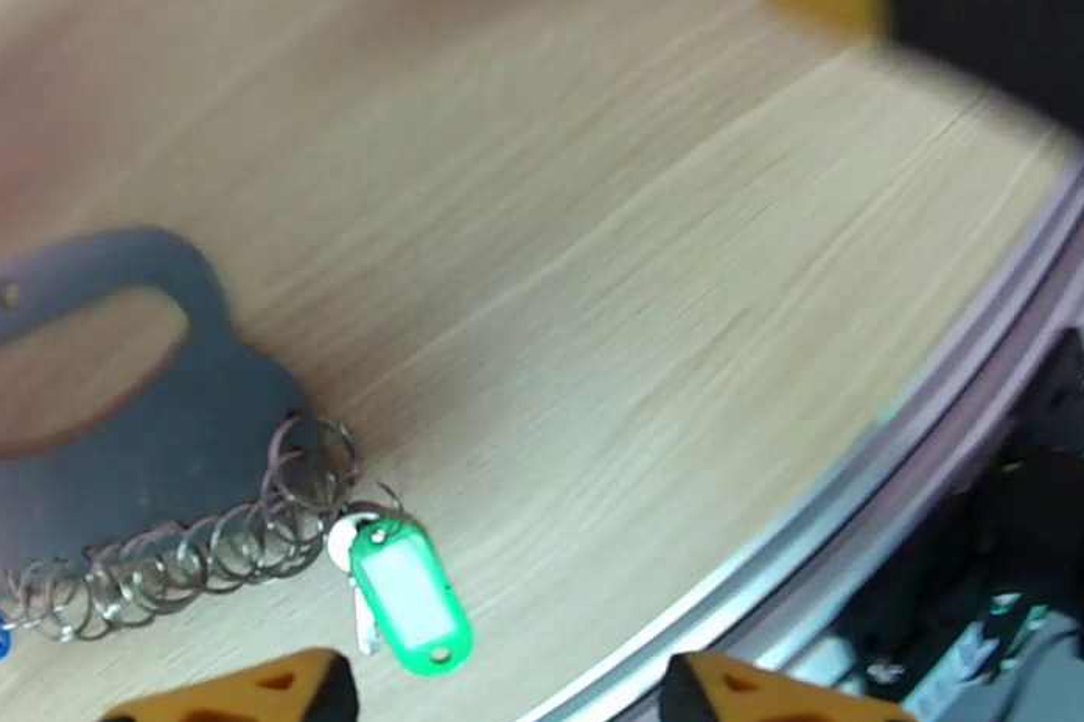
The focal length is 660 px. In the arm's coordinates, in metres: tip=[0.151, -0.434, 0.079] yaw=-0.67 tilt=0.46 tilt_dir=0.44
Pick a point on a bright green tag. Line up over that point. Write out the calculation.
Bright green tag: at (394, 564)
Going straight down, the gripper lands at: (449, 531)
Offset right in the picture ≈ -0.014 m
Offset up in the picture ≈ -0.008 m
Picture right, in the arm's axes = (cos(yaw), sin(yaw)) = (cos(-0.67), sin(-0.67)) = (0.784, -0.621)
Picture up, in the arm's axes = (-sin(yaw), cos(yaw)) = (0.621, 0.784)
Move = offset right * picture right + offset up * picture up = -0.014 * (0.784, -0.621) + (-0.008) * (0.621, 0.784) = (-0.016, 0.002) m
New position = tip + move = (0.151, -0.434) + (-0.016, 0.002) = (0.135, -0.432) m
Length of the move = sqrt((-0.016)^2 + 0.002^2) = 0.016 m
Lined up before moving (within 0.02 m)? 0.016 < 0.02, so yes
